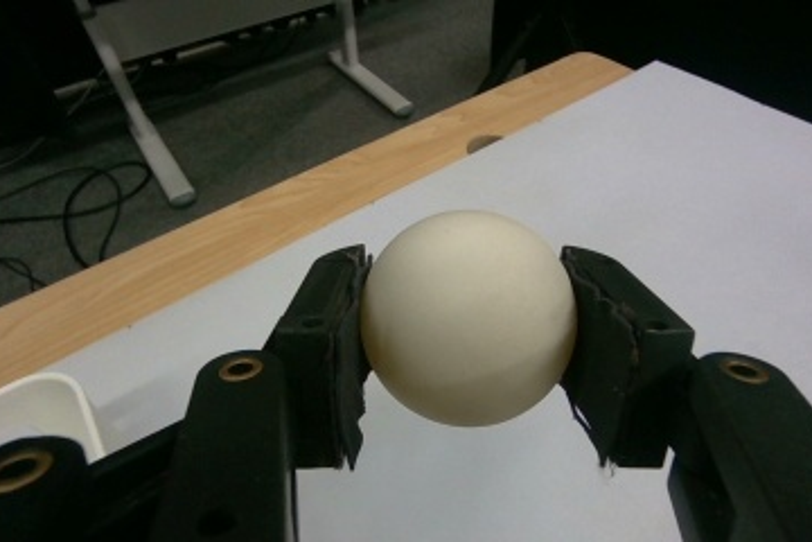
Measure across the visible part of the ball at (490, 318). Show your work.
True size ≈ 4.0 cm
Endpoints: (362, 318), (576, 318)
Size in pixels = 576 - 362 = 214 px
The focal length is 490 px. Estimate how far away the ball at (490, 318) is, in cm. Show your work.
Distance from the camera = focal length * true size / size in pixels = 490 * 4.0 / 214 = 9.2 cm
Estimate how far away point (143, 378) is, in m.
0.298
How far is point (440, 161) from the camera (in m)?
0.475
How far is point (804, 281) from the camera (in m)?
0.345
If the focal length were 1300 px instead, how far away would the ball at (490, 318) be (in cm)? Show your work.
Distance from the camera = focal length * true size / size in pixels = 1300 * 4.0 / 214 = 24.3 cm
